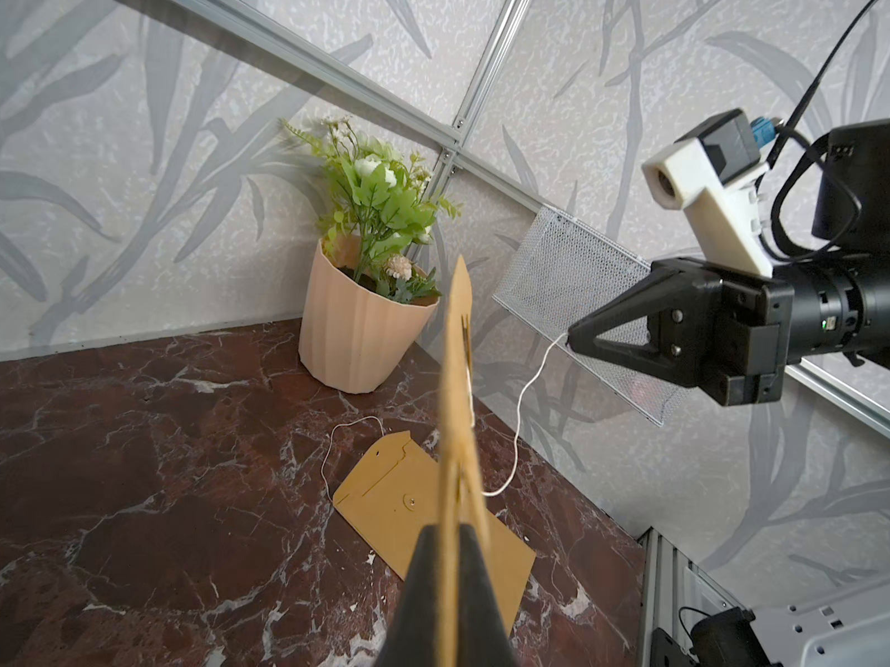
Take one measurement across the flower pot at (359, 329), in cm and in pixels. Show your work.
Physical span ≈ 15.9 cm
Edge pixels: (305, 304), (402, 355)
Span in the image = sqrt((402 - 305)^2 + (355 - 304)^2) = 110 px
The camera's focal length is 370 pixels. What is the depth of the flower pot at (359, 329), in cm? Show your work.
Depth = focal length * physical span / span in the image = 370 * 15.9 / 110 = 53.5 cm
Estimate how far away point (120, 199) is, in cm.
42.9
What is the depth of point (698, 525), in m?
0.672
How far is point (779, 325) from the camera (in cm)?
19.7
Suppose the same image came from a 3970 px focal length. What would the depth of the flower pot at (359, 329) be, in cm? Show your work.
Depth = focal length * physical span / span in the image = 3970 * 15.9 / 110 = 573.8 cm
